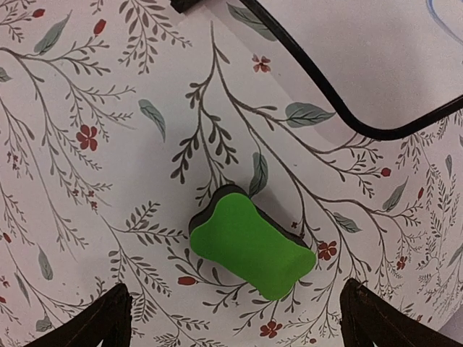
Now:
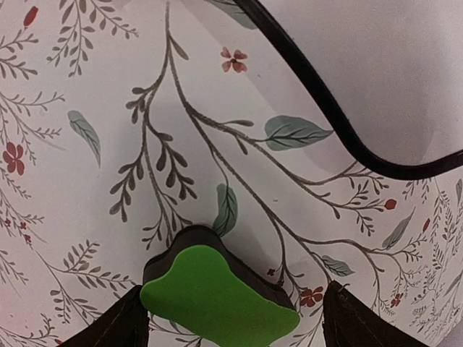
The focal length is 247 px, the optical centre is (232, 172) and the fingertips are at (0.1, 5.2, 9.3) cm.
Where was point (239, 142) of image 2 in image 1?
[268, 121]
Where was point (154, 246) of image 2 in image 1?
[205, 202]
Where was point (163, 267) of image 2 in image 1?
[207, 214]
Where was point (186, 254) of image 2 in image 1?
[224, 201]
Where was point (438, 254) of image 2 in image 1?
[435, 222]
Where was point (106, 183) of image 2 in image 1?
[169, 153]
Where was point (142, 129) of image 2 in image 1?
[198, 112]
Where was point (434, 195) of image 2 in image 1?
[425, 167]
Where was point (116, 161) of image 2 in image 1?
[178, 136]
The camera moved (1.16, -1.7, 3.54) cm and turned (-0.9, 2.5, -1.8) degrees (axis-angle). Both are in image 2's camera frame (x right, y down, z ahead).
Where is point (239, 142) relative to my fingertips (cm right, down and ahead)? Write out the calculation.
In image 1: (268, 121)
Lens distortion: small
Without the rotation = (268, 121) rotated by (0.9, -2.5, 1.8) degrees = (259, 118)
Shift in y = 118 - 142 = -24 px
Pixels from centre = 118 - 172 = -54 px
Depth = (focal length · move down - pixels from centre · move ahead) / shift = (247 · (-1.7) - (-54) · 3.54) / (-24) = (-419.9 - (-191.16)) / (-24) = -228.74 / (-24) = 9.5 cm
Right of the camera = (x - centre x) · depth / focal length = (239 - 232) · 9.5 / 247 = 0.3 cm
Down from the camera = (y - centre y) · depth / focal length = (142 - 172) · 9.5 / 247 = -1.2 cm
Offset = (right, down, depth) - fingertips = (0.3, -1.2, 9.5) - (0.1, 5.2, 9.3) = (0.2, -6.4, 0.2) cm
If I closed now, would that point be between the fingertips? no
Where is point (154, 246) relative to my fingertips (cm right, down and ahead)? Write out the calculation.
In image 1: (205, 202)
Lens distortion: small
Without the rotation = (205, 202) rotated by (0.9, -2.5, 1.8) degrees = (193, 197)
Shift in y = 197 - 246 = -49 px
Pixels from centre = 197 - 172 = 25 px
Depth = (focal length · move down - pixels from centre · move ahead) / shift = (247 · (-1.7) - 25 · 3.54) / (-49) = (-419.9 - 88.5) / (-49) = -508.4 / (-49) = 10.4 cm
Right of the camera ≈ -3.5 cm
Down from the camera ≈ 3.3 cm
Offset = (right, down, depth) - fingertips = (-3.5, 3.3, 10.4) - (0.1, 5.2, 9.3) = (-3.6, -1.9, 1.1) cm
If I closed now, would that point be between the fingertips? no
